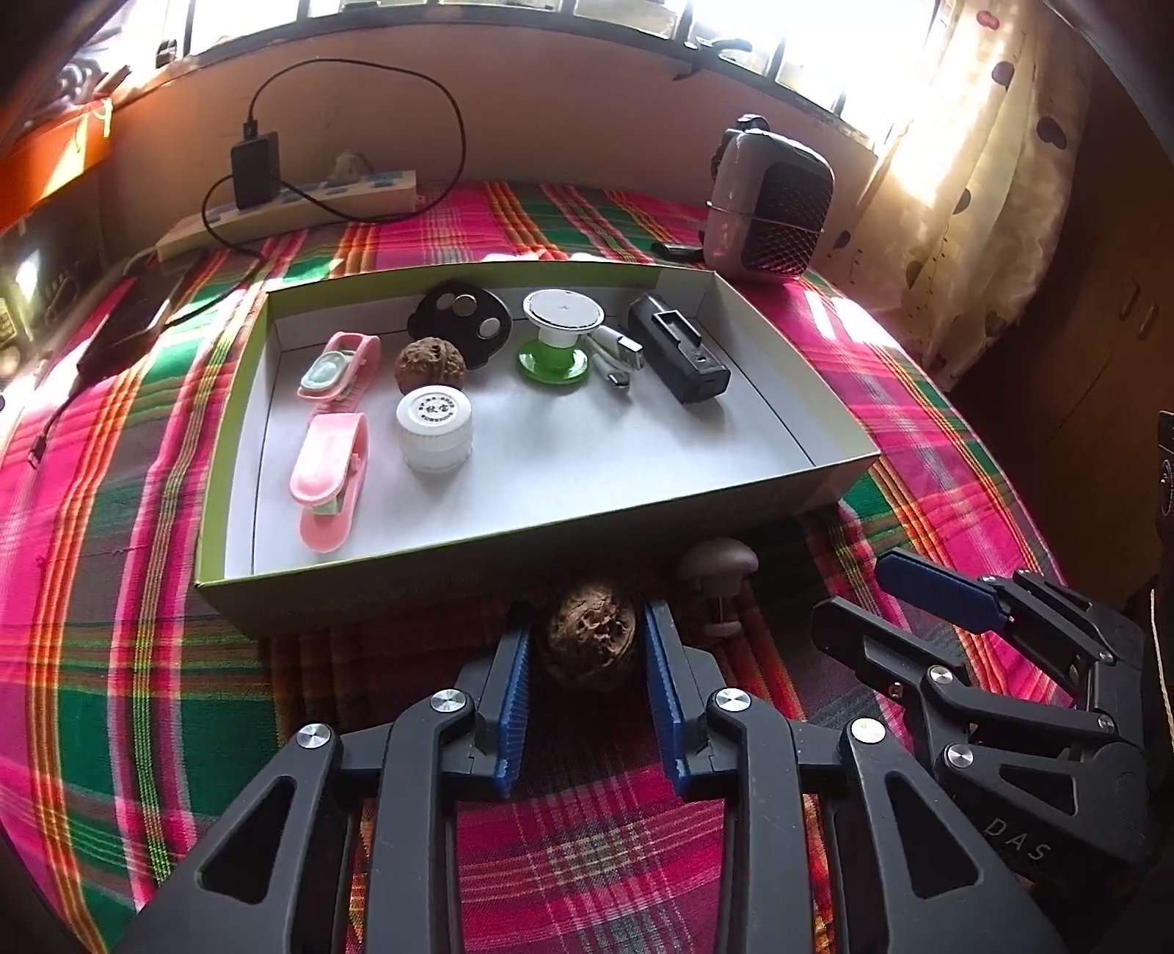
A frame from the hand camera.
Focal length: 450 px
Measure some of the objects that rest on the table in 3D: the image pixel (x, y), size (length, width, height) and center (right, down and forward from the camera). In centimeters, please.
- grey mushroom-shaped knob: [718, 567], [2.7, 2.0, 2.4], [4.1, 3.5, 13.3] cm

